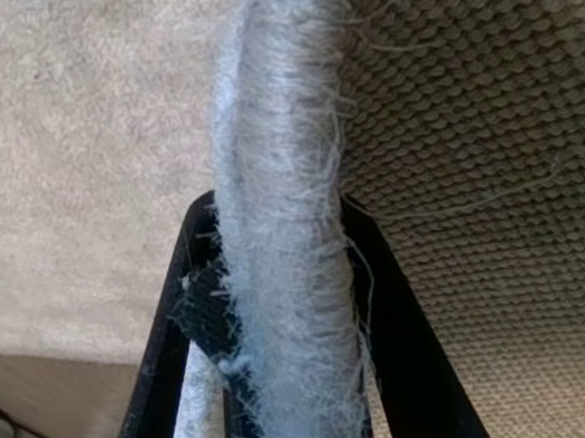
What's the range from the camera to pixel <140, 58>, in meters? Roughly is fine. Pixel <140, 58> sits about 0.37 meters away.
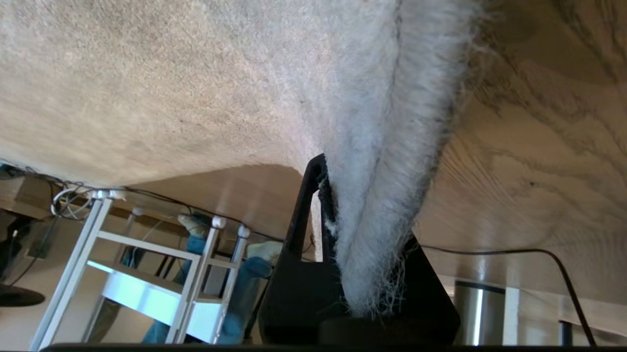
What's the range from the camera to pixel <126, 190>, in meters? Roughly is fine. Pixel <126, 190> sits about 1.14 meters away.
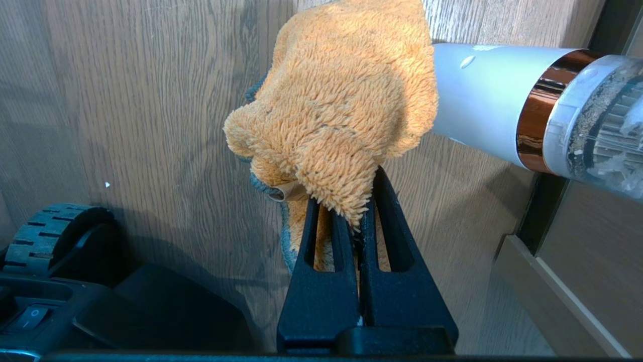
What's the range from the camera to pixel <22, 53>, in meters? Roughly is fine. Pixel <22, 53> sits about 0.38 meters away.
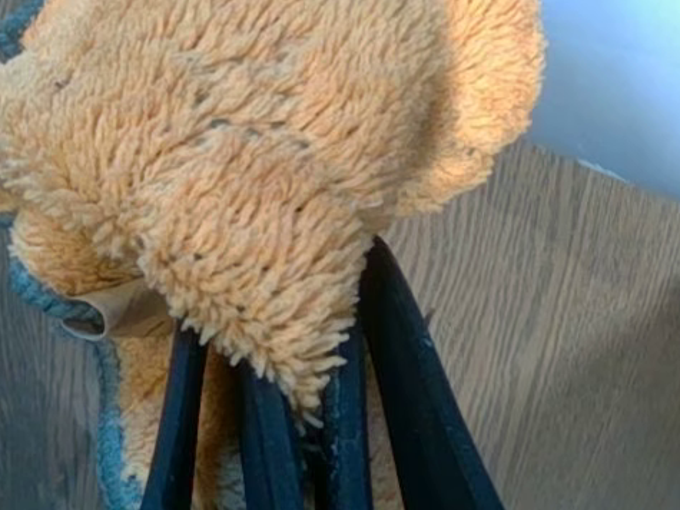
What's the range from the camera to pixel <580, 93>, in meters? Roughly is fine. Pixel <580, 93> sits about 0.24 meters away.
